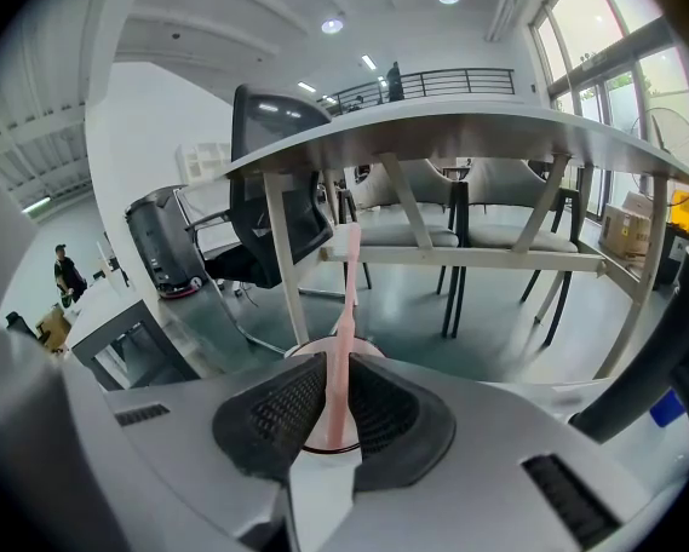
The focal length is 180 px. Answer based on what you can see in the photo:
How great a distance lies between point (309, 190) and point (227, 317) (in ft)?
3.19

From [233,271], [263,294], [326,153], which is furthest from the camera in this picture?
[263,294]

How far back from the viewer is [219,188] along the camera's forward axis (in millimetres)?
976

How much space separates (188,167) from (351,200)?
299.0 centimetres

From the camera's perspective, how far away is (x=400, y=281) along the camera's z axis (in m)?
1.19

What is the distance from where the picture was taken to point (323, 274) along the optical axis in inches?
58.76

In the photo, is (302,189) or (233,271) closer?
(233,271)

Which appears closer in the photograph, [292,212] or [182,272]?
[292,212]

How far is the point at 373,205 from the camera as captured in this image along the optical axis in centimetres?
89.1

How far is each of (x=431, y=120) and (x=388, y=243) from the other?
1.472 ft

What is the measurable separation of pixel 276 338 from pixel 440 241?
0.85m

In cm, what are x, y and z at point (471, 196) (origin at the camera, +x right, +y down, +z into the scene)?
(60.0, -36.5, 71.5)

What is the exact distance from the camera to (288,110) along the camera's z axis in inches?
16.56

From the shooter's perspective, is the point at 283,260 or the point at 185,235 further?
the point at 185,235

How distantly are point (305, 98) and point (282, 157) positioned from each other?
0.39 m

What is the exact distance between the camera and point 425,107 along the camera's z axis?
147 millimetres

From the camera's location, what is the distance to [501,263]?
42.8 centimetres

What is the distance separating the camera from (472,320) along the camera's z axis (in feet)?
2.52

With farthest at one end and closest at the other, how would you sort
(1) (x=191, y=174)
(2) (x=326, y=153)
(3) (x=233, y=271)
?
(1) (x=191, y=174) > (3) (x=233, y=271) > (2) (x=326, y=153)

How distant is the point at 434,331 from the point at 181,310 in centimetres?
183.9

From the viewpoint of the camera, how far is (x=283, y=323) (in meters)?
0.97

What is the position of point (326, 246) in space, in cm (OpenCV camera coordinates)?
(-6.6, -10.8, 65.6)

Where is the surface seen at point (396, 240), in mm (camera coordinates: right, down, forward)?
(177, -120, 599)
